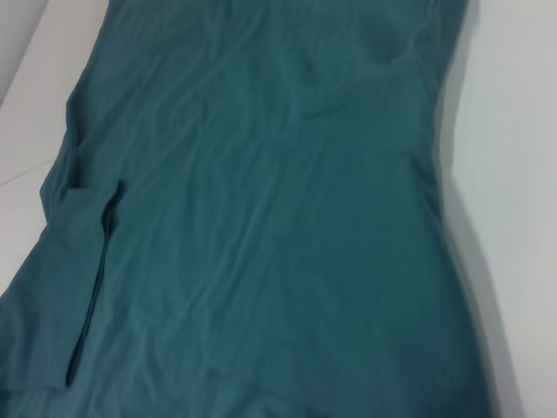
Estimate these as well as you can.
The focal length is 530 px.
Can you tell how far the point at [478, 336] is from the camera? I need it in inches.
9.4 inches.

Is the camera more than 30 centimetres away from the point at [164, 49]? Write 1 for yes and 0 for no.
1

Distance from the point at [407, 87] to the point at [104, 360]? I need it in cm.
27.8 centimetres.

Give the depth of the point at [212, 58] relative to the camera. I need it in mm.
491 millimetres.

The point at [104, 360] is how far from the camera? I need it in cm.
38.2 centimetres.

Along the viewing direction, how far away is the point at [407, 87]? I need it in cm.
30.7 centimetres.

